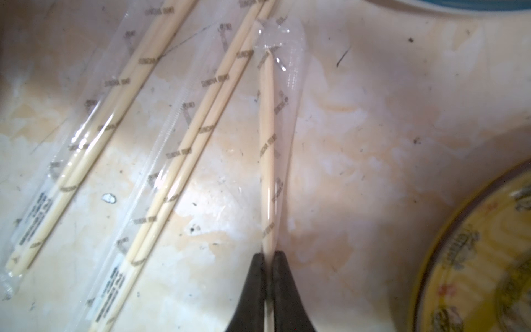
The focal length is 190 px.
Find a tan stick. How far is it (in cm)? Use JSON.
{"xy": [139, 67], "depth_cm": 9.7}
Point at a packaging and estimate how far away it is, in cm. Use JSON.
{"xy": [218, 66], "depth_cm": 9.5}
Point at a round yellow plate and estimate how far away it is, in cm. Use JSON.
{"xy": [474, 280], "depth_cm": 9.3}
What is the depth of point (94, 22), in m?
0.097
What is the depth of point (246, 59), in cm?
9.5
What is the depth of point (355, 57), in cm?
9.4
